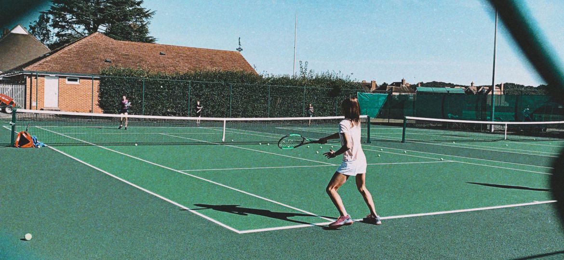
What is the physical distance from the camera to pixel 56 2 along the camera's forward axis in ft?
2.98

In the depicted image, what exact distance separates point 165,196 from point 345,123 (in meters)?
3.34

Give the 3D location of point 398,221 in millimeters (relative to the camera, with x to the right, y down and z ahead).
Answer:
(1461, 1152, 6562)

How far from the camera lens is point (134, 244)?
5.26m

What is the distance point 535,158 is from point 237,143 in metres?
9.28

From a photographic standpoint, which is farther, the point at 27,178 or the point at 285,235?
the point at 27,178

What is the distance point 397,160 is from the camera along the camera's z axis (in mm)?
13609

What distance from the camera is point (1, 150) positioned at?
1327 cm

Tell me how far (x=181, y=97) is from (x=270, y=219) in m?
23.4

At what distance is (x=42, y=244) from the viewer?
516 centimetres

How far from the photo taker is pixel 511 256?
201 inches

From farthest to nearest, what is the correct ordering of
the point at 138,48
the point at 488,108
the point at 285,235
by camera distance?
1. the point at 138,48
2. the point at 488,108
3. the point at 285,235

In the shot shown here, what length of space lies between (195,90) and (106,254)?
2504cm

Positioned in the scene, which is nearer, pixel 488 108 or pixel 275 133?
pixel 275 133

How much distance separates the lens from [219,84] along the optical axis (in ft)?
98.6

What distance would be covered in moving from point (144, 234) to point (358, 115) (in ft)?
9.01

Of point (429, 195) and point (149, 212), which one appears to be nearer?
point (149, 212)

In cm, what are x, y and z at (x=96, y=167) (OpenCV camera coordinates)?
(-387, 78, 1091)

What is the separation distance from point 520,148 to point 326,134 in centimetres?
832

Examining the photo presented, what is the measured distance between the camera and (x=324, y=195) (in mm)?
8391

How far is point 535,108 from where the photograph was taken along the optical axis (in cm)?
2455

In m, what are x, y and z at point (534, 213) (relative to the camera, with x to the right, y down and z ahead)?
(3.48, 1.15, 7.20)

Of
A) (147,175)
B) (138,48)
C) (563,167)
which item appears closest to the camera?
(563,167)
